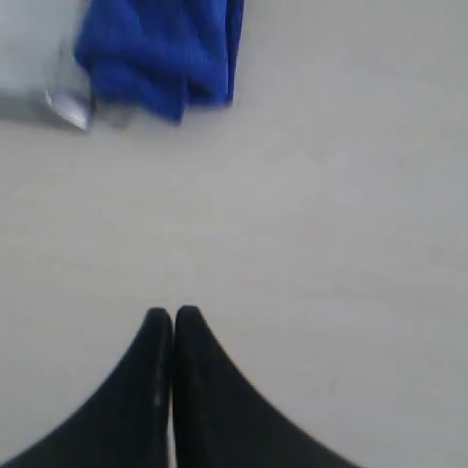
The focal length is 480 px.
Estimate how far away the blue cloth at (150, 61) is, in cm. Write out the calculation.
Physical size: about 8.4 cm
Edges: (77, 61), (235, 61)
Size in pixels = 235 - 77 = 158 px
Distance from the camera = focal length * physical size / size in pixels = 480 * 8.4 / 158 = 25.5 cm
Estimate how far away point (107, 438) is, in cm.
6.6
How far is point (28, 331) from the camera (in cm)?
25.7
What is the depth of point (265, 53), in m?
0.271
